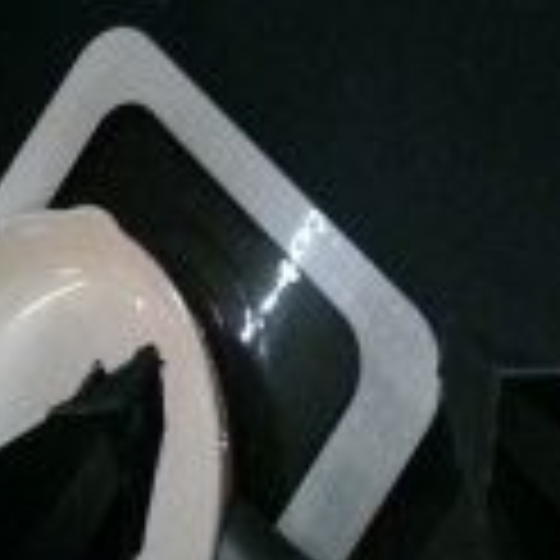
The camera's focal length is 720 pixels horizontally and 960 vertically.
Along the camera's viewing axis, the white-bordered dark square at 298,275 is 223 mm out.
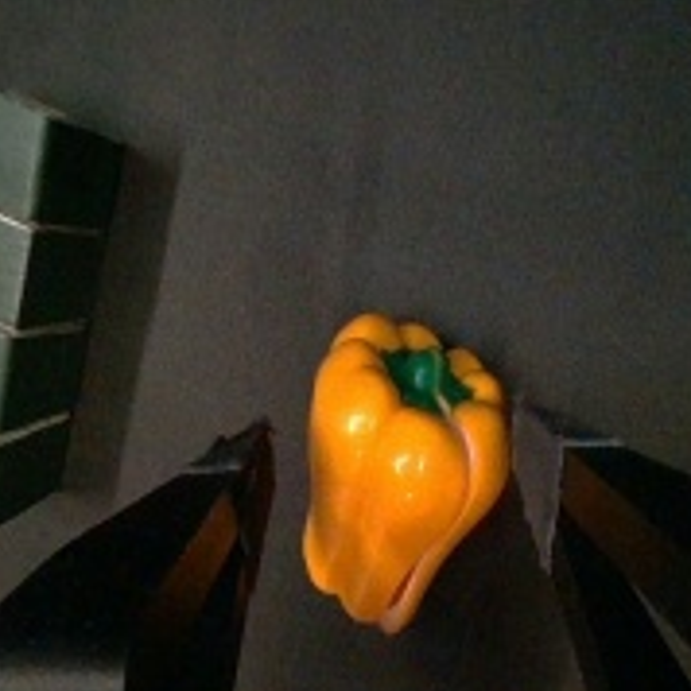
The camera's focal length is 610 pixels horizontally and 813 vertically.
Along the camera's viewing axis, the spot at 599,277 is 182 mm out.
